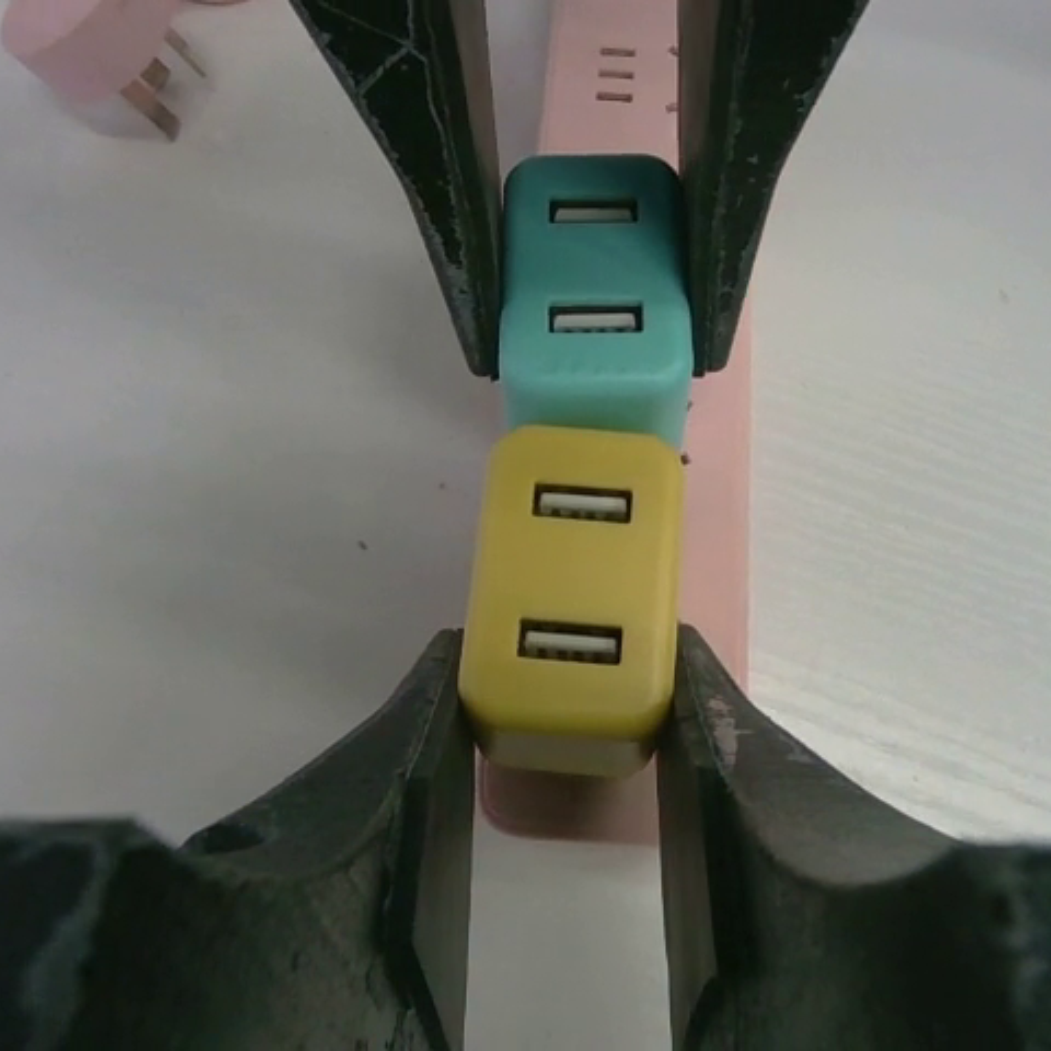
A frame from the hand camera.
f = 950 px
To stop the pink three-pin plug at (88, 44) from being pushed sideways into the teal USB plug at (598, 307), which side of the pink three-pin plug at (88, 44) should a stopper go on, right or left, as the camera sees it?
Right.
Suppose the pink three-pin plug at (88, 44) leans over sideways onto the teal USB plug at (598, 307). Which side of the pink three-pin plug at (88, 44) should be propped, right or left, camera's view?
Right.
